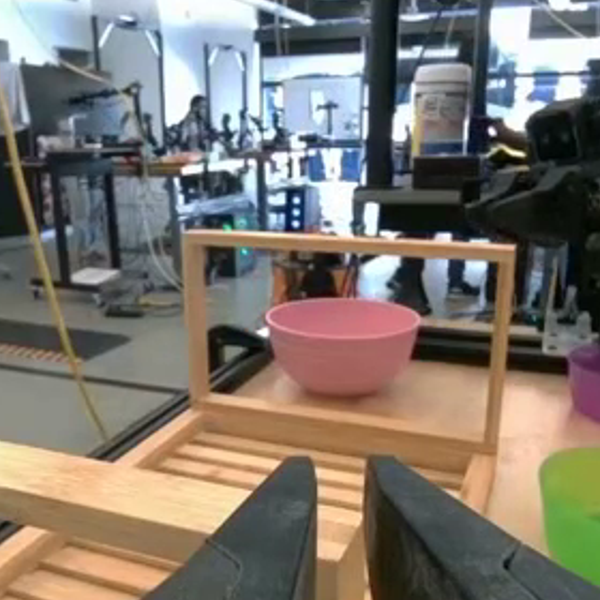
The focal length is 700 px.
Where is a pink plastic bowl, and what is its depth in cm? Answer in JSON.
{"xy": [363, 358], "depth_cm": 61.9}
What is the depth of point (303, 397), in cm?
65.1
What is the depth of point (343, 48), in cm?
446.4
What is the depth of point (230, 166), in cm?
428.4
